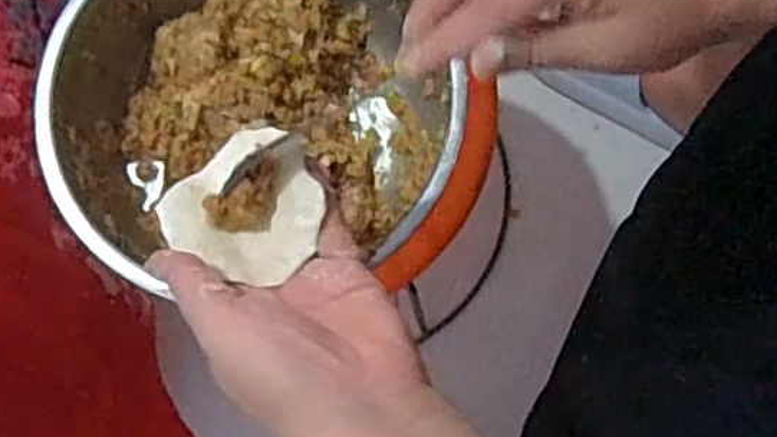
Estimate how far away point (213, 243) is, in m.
0.35
